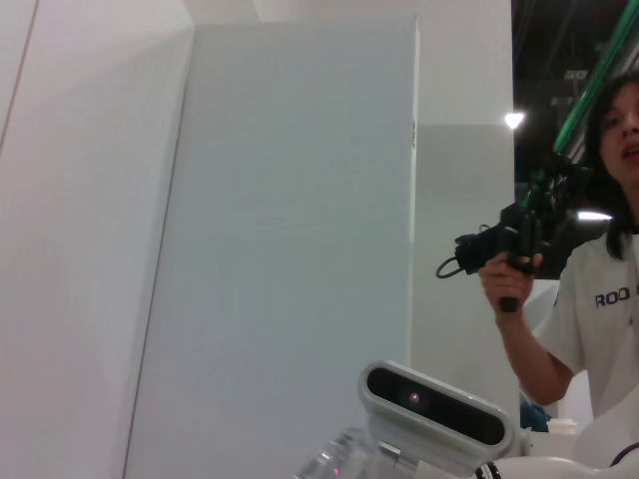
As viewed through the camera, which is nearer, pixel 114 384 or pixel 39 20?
pixel 39 20

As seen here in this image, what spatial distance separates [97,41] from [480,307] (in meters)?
1.54

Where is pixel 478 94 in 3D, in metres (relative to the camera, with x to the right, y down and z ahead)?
(0.593, -0.532, 2.188)

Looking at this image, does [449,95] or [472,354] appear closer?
[472,354]

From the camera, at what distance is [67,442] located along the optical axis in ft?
2.37

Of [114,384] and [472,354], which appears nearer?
[114,384]

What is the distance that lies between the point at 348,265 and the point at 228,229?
7.83 inches

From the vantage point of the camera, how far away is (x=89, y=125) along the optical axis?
2.473 ft

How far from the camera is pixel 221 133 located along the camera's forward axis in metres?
0.99

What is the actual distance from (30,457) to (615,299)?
0.92 m

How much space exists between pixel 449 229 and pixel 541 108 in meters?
4.37

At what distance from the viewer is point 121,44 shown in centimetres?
82.4

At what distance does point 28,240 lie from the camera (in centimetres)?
64.1

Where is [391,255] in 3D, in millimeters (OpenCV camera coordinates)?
(117, 20, 903)

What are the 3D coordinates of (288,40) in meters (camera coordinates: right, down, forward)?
(-0.042, -0.340, 1.024)

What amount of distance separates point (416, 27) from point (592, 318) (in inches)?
23.19

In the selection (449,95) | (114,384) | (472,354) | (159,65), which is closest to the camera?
(114,384)

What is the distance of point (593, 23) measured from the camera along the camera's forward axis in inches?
185.54

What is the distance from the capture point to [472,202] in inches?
82.07

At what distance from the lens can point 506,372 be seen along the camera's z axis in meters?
1.91

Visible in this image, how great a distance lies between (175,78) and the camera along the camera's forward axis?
990 millimetres

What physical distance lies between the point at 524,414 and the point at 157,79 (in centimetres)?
163.6

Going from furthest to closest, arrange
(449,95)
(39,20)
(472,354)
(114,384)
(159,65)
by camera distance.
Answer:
(449,95), (472,354), (159,65), (114,384), (39,20)
